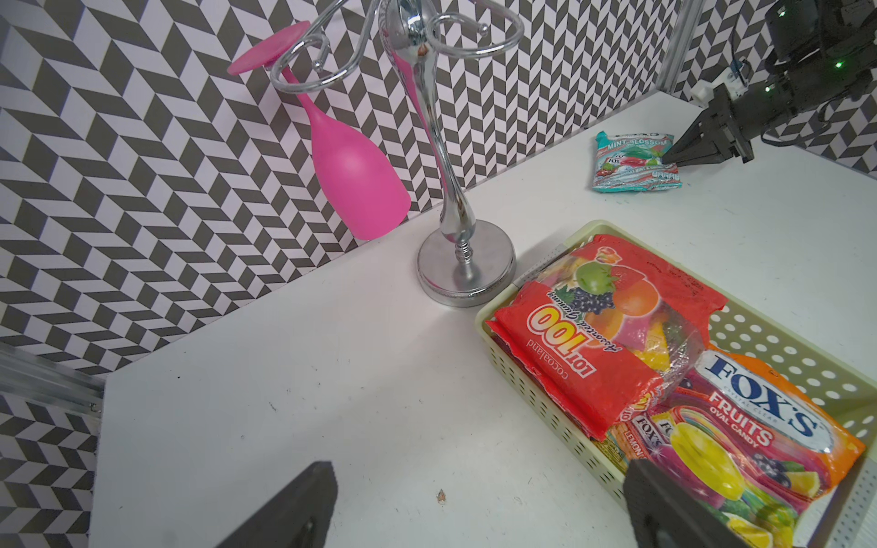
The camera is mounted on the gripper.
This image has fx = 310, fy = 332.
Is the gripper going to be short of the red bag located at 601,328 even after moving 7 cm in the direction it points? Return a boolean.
true
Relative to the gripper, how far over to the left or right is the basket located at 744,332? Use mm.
It comes to 276 mm right.
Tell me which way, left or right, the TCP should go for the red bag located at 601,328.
My answer: right.
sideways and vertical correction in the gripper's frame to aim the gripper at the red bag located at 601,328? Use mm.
It's 117 mm right and 57 mm down.
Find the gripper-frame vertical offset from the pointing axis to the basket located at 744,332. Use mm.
The gripper should go 80 mm down.
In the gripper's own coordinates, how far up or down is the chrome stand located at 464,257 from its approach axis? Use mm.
It's 67 mm down.
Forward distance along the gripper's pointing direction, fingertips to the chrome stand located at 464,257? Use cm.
35.0 cm from the fingertips.
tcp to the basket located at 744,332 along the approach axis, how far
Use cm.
Around 19.4 cm to go.
